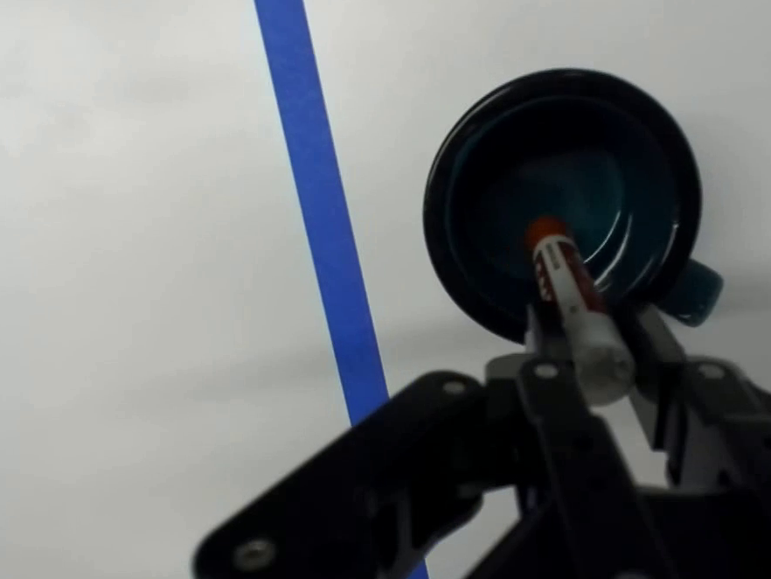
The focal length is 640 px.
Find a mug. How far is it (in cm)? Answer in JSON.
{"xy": [566, 147], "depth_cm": 30.5}
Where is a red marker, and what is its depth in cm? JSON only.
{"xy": [601, 355], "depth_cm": 15.5}
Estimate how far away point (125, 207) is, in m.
0.333
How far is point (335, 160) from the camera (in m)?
0.327
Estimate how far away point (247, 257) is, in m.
0.336
